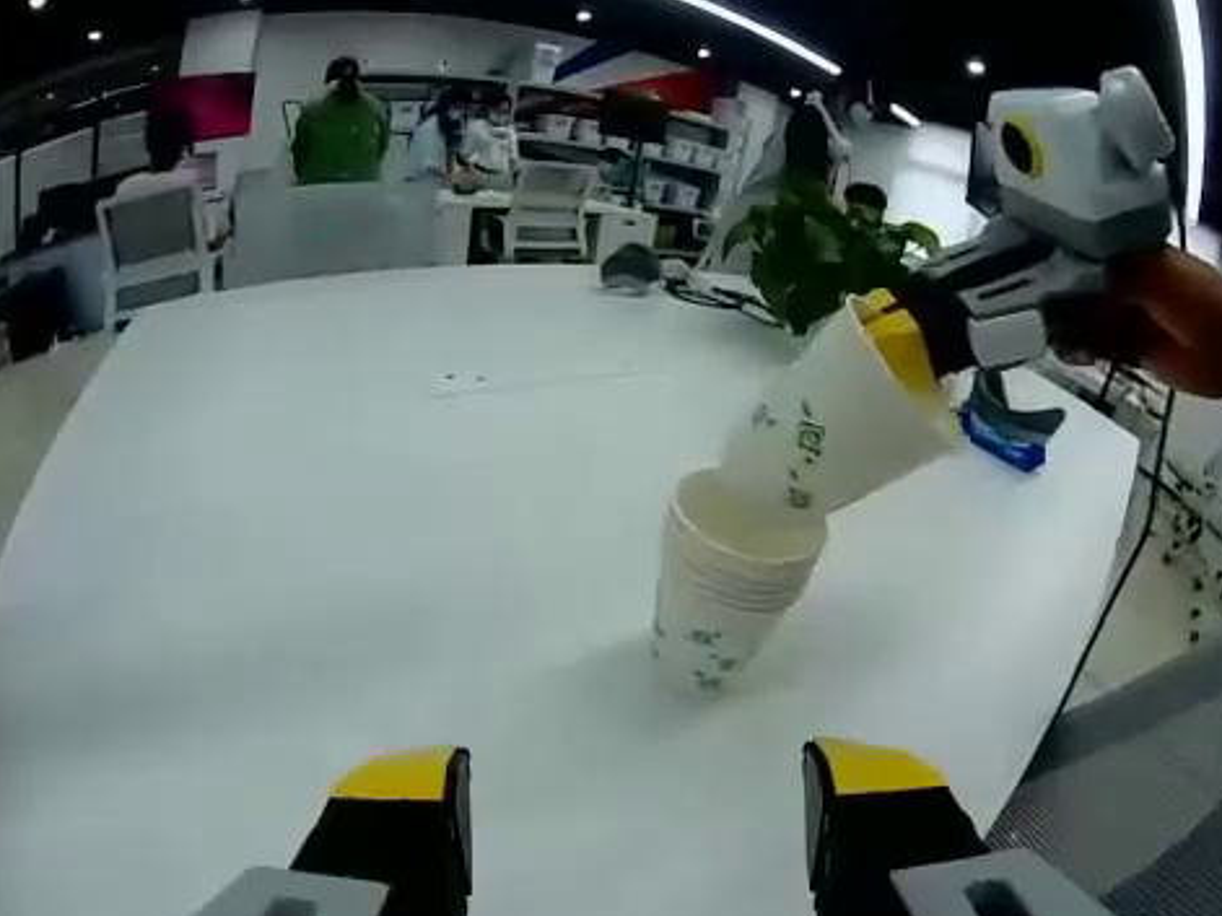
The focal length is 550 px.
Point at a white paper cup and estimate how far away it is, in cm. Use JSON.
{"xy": [834, 429], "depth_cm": 19.6}
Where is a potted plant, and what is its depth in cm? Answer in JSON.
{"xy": [815, 250], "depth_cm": 71.2}
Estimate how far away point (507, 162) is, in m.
3.521
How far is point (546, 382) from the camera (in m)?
0.602
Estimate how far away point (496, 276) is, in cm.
101.8
